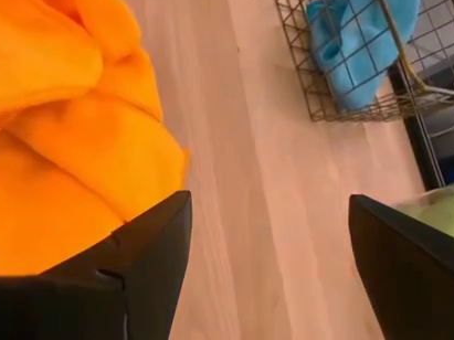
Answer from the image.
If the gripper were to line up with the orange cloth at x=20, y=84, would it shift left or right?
Left.
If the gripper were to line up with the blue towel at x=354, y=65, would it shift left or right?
Right.
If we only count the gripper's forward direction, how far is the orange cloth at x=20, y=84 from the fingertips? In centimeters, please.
About 5.7 cm.
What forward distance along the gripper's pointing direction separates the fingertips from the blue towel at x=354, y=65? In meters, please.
About 0.261 m.
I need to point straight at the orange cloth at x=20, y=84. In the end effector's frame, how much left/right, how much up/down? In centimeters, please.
Left: 10.5 cm, up: 2.6 cm.
